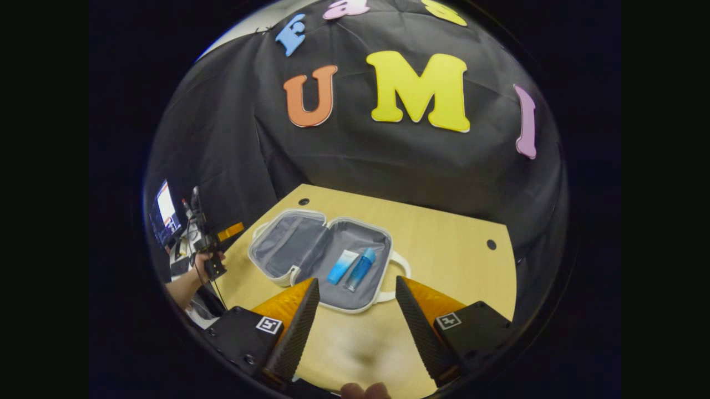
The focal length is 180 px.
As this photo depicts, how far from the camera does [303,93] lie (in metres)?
0.590

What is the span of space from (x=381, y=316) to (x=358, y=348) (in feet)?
0.369

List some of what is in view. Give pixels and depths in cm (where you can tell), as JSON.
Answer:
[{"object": "lit monitor", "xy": [165, 210]}, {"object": "wood-grain table", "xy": [444, 244], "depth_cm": 54.9}]

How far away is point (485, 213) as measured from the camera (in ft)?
2.144

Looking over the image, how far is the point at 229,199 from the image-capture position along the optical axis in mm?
982

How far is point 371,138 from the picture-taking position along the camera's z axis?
65.7cm

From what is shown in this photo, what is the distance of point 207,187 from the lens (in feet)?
2.906

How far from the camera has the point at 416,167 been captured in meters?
0.658

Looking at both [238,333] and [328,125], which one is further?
[328,125]

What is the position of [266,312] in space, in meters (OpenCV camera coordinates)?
(-0.053, 0.067, 0.088)

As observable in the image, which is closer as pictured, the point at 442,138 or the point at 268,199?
the point at 442,138

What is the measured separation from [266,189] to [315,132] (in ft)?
1.533

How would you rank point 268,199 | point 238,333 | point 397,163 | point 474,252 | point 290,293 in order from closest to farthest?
point 238,333 < point 290,293 < point 474,252 < point 397,163 < point 268,199

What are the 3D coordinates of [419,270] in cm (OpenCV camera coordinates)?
(19.7, 17.9, 48.7)

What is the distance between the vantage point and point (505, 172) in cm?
49.8

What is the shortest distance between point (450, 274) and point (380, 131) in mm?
612

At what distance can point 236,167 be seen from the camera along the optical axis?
84.6 centimetres

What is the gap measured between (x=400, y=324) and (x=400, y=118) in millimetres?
731
